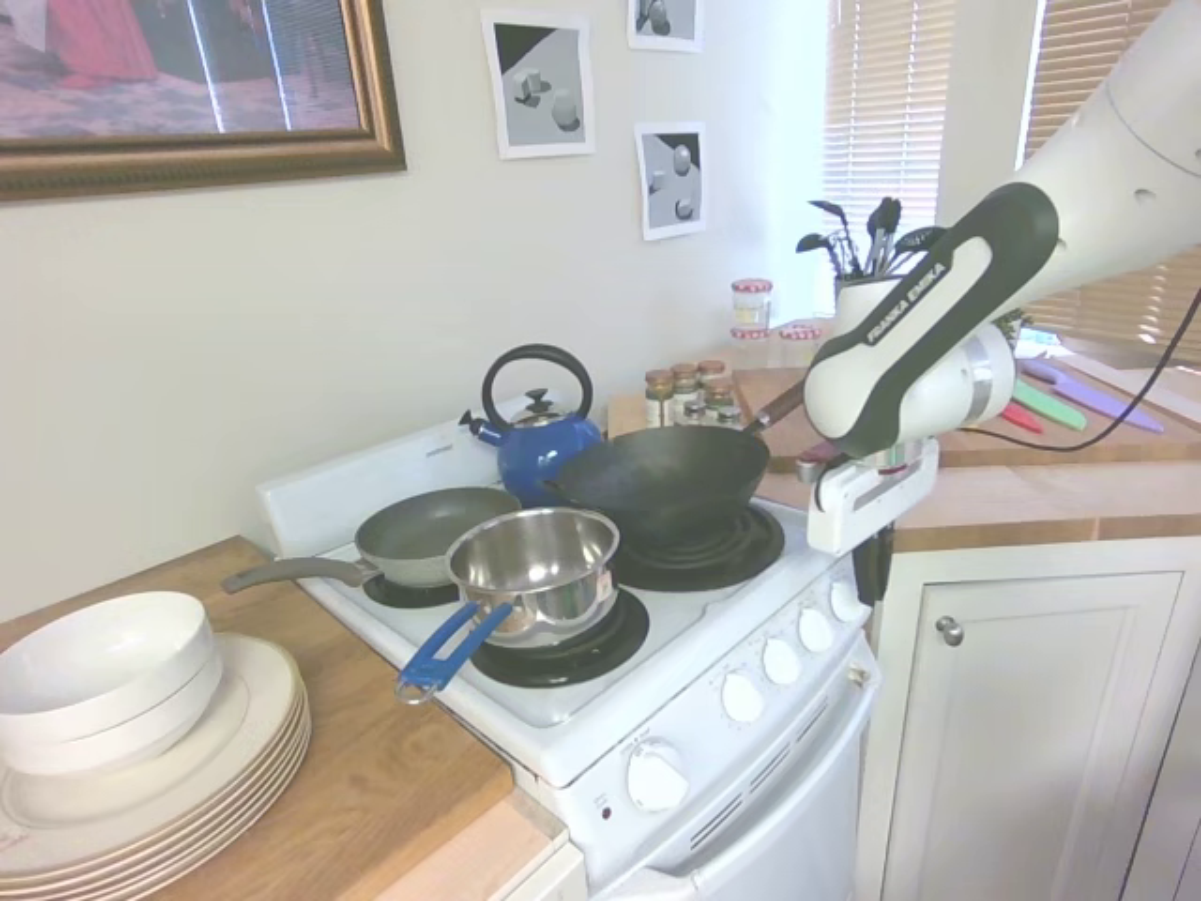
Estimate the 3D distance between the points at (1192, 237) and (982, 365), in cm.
17.6
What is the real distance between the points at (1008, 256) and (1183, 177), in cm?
8.8
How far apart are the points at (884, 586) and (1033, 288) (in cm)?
41.8
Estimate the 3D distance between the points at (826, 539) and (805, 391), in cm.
16.3
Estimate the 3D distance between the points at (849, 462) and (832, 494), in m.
0.041
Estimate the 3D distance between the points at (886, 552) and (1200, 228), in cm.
43.5
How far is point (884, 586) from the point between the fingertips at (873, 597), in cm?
2.0
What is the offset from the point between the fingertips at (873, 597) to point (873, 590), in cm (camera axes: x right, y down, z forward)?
-0.7, -1.2, -1.8
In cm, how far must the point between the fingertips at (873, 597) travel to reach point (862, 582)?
2.7
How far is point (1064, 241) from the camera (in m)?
0.436
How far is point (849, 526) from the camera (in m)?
0.708
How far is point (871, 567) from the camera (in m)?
0.776
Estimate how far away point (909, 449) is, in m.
0.707
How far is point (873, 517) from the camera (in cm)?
73.6
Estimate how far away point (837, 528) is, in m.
0.696
